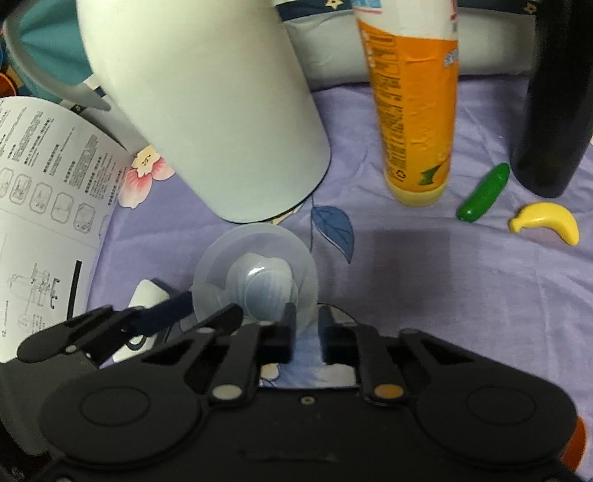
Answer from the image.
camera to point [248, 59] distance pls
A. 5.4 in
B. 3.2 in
A
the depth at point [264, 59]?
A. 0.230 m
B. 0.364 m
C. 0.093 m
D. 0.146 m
D
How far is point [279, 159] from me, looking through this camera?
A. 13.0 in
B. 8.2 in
B
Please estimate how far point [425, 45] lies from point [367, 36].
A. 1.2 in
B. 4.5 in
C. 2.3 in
A
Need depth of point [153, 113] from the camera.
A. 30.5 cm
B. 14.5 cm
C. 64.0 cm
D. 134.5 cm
B
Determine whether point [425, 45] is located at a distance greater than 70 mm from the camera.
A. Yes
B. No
A
